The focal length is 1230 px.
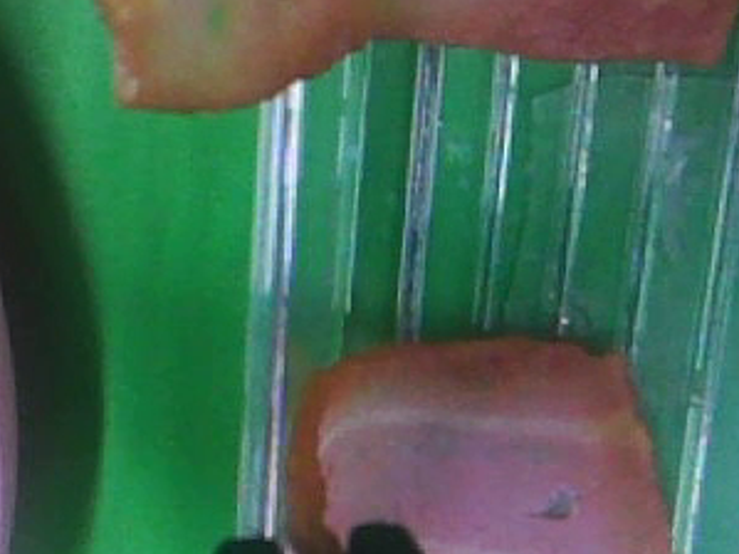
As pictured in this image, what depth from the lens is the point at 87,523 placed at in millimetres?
199

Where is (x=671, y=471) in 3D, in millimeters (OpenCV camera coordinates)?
(45, 29, 189)

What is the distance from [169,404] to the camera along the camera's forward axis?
19.3 centimetres

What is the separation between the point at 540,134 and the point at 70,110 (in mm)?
70

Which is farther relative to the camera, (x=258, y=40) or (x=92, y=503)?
(x=92, y=503)

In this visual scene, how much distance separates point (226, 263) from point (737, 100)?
78 millimetres

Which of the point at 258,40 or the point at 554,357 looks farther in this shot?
the point at 554,357

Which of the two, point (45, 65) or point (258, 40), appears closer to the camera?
point (258, 40)

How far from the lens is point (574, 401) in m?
0.184

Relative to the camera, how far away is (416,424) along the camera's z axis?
0.184m

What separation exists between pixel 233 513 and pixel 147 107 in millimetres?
107

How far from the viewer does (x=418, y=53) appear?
0.180 metres

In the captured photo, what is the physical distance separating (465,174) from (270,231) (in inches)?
1.19

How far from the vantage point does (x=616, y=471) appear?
18.6 cm

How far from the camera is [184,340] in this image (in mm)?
191

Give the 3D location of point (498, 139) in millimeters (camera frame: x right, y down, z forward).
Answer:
(19, -20, 182)

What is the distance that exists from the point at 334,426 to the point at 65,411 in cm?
4.7

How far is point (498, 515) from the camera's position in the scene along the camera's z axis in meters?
0.188

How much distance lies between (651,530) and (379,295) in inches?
2.11

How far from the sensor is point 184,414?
193 mm

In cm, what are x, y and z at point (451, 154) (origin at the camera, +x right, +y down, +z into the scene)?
(1.2, -1.8, 18.3)
